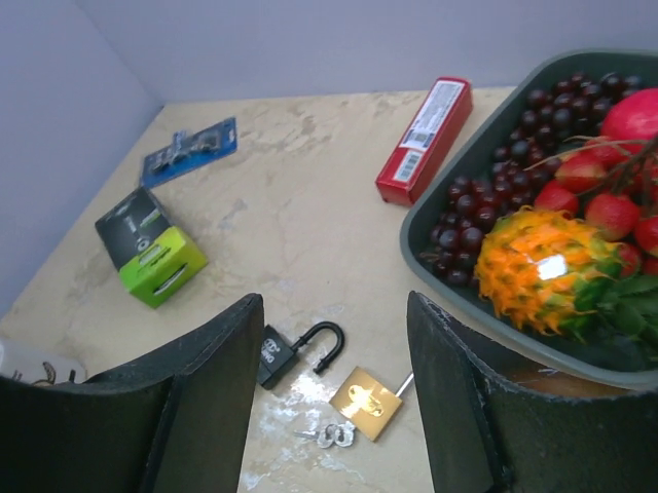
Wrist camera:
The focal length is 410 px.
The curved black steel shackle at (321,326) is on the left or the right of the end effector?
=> left
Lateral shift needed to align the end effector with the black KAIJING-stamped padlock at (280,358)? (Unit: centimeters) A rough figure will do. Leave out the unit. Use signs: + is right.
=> -6
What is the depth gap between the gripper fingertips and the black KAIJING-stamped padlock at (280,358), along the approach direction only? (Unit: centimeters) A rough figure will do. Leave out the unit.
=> 10
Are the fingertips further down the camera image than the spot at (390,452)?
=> no
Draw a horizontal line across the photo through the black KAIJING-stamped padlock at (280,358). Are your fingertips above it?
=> yes
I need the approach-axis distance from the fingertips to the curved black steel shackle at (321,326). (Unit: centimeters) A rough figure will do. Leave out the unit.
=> 14
